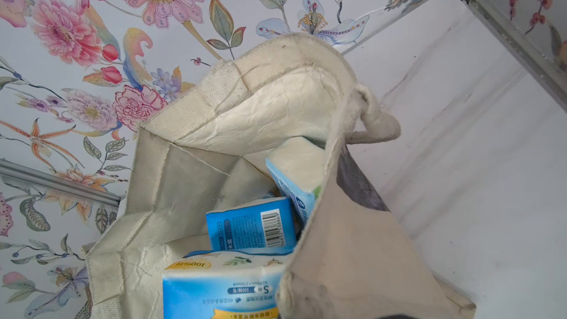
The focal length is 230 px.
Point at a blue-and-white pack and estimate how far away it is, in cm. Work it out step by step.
Pixel: (253, 227)
Opposite edges: (209, 236), (293, 223)
Apparent size = sqrt((293 - 209)**2 + (236 - 223)**2) = 85 px
Actual size ~ 9.2 cm
Distance = focal length * actual size / apparent size = 230 * 9.2 / 85 = 24.9 cm
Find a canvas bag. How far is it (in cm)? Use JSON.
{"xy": [288, 91], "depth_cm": 20.2}
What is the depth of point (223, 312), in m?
0.166
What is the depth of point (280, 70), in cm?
18.9
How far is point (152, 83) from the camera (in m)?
0.555
